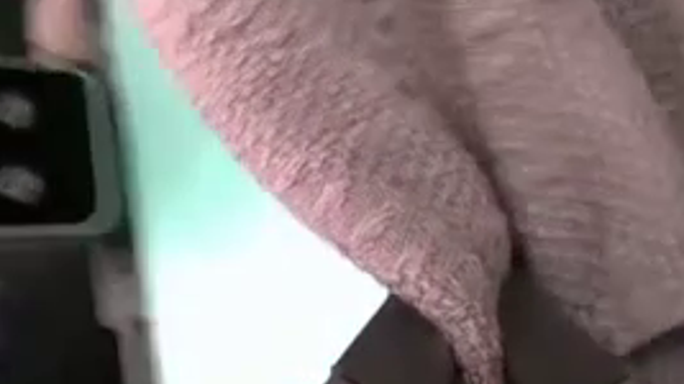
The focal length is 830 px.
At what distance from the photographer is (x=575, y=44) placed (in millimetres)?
111

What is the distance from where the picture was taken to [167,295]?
0.197 m

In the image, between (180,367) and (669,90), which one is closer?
(669,90)

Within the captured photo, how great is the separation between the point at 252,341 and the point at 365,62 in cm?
7.8

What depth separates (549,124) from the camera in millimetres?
110

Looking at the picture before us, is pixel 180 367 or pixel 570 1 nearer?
pixel 570 1

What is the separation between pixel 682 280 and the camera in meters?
0.103

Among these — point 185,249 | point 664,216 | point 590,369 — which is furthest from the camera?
point 185,249

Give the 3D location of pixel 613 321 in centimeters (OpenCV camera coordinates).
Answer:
(3.5, 1.7, 10.7)

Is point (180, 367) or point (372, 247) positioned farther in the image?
point (180, 367)

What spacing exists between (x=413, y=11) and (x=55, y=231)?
10.9 centimetres

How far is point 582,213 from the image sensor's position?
107 mm

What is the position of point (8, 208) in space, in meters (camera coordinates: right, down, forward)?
(-0.073, 0.004, 0.185)

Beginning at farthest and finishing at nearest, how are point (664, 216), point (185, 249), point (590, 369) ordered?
point (185, 249) → point (664, 216) → point (590, 369)

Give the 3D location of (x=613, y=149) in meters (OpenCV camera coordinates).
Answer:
(0.035, -0.006, 0.107)

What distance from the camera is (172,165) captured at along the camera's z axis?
19.6 cm

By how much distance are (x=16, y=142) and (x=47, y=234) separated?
2.2 cm

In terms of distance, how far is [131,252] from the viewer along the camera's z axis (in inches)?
8.07

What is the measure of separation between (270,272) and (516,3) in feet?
0.256

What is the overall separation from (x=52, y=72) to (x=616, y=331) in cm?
14.9

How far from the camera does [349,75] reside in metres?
0.113

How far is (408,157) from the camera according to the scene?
0.105 meters

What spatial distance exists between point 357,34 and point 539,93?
27 mm
